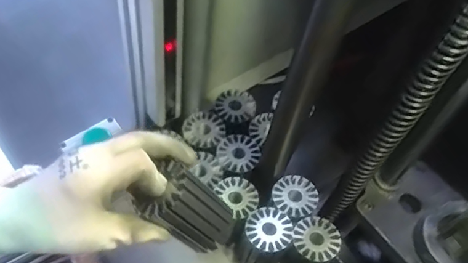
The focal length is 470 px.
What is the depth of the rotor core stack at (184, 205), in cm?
40.6
